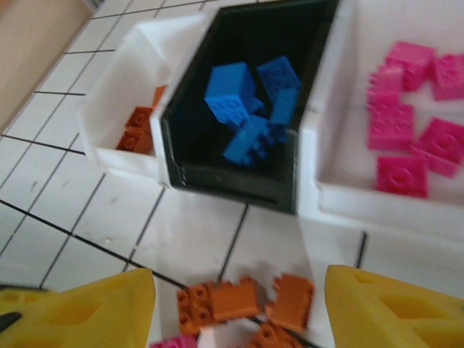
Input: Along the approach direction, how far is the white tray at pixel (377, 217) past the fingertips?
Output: Approx. 82 millimeters.
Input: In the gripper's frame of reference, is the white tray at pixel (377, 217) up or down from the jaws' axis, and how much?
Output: 31 millimeters down.
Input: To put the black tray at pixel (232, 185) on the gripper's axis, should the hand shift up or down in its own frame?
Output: Down.
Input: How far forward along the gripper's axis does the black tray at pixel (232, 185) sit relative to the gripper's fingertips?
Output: Approx. 138 millimeters.
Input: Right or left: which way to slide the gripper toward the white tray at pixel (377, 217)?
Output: Right.
